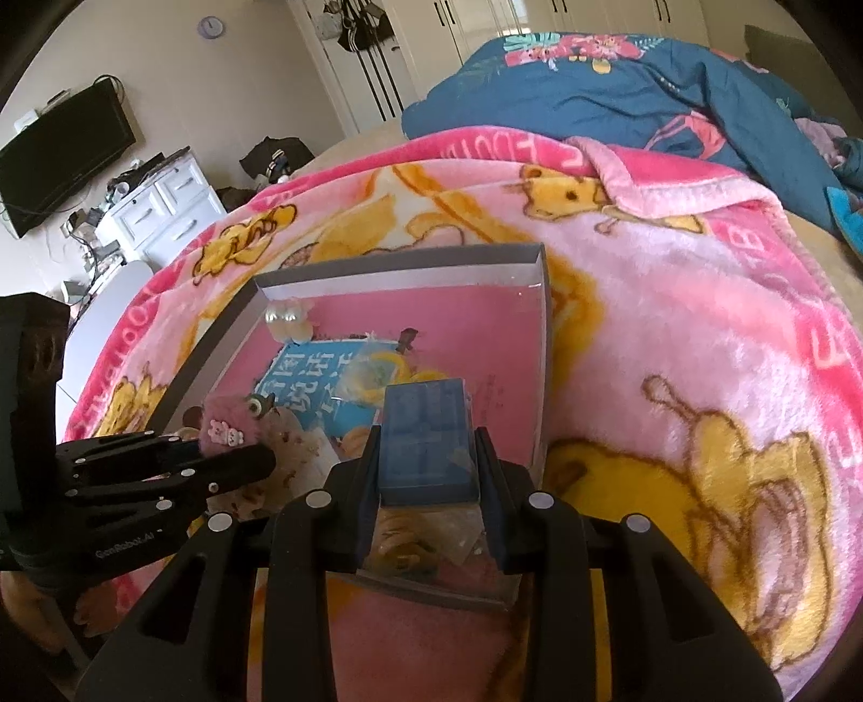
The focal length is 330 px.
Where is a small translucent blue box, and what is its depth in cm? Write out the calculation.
Location: (426, 438)
Edges: (380, 449), (473, 440)
Span in pixels = √((473 - 380)² + (449 - 440)²) = 93 px
Actual span ≈ 3.0 cm
Distance = focal length · actual span / span in pixels = 330 · 3.0 / 93 = 10.6 cm
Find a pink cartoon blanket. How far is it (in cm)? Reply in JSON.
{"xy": [675, 324], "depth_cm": 17.8}
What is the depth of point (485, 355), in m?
0.216
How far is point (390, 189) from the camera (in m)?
0.455
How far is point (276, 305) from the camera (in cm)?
26.8
